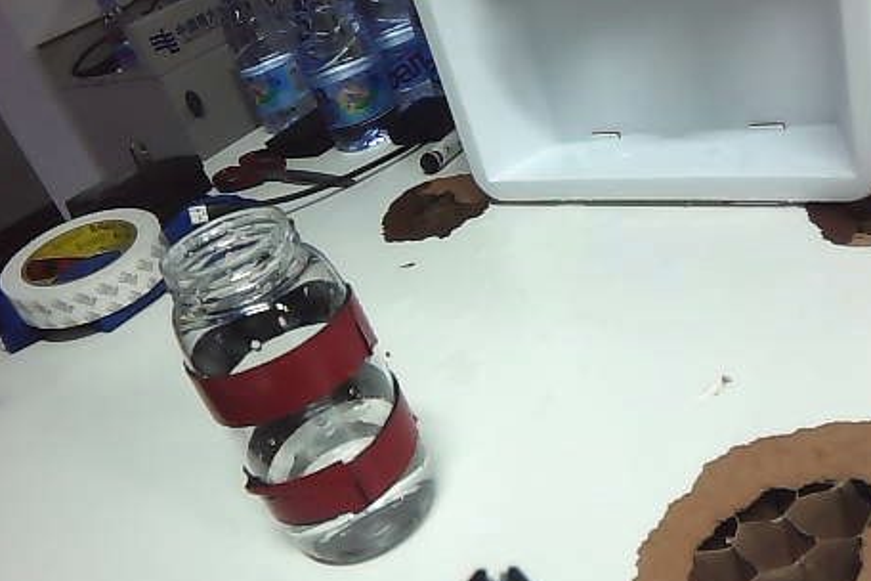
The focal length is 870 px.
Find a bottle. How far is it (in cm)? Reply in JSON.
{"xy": [340, 60], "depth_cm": 72.0}
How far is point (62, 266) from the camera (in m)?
0.624
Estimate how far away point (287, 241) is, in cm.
29.2
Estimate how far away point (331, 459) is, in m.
0.304
